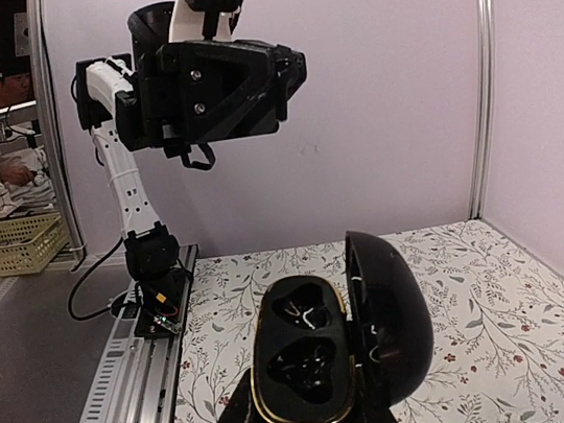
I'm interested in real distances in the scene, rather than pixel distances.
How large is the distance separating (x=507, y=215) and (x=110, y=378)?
34.84 inches

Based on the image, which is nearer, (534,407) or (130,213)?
(534,407)

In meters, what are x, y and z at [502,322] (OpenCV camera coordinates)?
(0.353, 0.182, 0.479)

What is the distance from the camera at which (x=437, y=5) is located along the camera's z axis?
2.210 feet

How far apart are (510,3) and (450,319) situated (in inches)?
27.08

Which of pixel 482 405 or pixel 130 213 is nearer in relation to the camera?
pixel 482 405

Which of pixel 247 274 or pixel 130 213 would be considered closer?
pixel 130 213

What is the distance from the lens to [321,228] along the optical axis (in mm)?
850

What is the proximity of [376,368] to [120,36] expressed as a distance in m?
0.768

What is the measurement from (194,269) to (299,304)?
2.206ft

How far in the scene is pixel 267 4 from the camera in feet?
2.115

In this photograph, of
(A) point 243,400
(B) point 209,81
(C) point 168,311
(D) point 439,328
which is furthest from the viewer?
(C) point 168,311

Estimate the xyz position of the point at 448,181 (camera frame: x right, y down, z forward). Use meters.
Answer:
(0.429, -0.076, 0.847)

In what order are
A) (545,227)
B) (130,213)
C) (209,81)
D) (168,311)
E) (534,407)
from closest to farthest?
(209,81) < (534,407) < (130,213) < (168,311) < (545,227)

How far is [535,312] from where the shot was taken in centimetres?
47.7

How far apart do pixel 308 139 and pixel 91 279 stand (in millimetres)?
571

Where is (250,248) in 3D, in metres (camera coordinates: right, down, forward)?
(-0.076, 0.087, 0.849)

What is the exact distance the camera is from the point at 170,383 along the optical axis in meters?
0.439

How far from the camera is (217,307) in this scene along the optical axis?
0.602 m

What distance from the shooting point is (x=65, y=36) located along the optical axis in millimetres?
601

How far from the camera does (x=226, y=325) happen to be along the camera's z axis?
55.7 centimetres

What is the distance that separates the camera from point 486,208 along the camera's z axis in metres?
0.834

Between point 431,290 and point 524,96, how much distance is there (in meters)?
0.474
